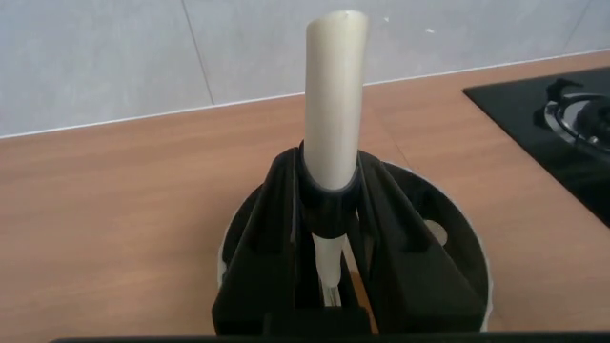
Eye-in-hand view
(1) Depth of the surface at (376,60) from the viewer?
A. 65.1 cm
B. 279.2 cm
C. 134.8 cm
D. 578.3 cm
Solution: A
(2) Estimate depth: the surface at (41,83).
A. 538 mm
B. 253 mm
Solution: A
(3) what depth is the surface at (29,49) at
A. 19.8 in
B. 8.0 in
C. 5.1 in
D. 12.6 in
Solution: A
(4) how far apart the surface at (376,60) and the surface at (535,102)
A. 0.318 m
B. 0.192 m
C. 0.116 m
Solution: A
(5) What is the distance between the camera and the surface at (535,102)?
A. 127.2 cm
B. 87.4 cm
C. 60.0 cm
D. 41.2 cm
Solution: C
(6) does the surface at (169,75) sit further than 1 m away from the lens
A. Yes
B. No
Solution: B
